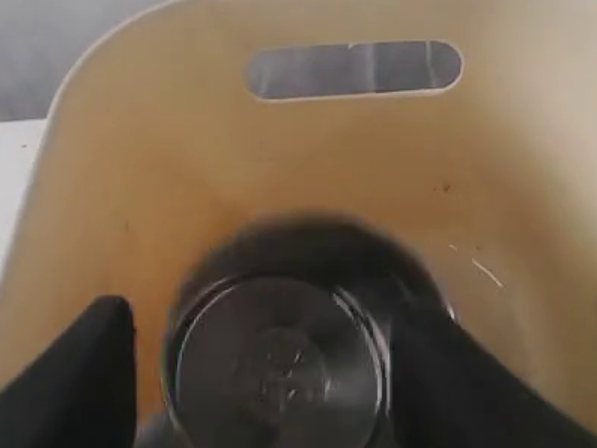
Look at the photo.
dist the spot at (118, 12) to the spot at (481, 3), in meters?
0.255
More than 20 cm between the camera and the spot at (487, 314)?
Yes
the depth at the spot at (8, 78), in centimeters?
46.8
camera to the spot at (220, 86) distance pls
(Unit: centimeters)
26.1
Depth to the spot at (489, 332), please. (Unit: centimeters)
31.7
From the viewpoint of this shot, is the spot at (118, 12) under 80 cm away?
Yes
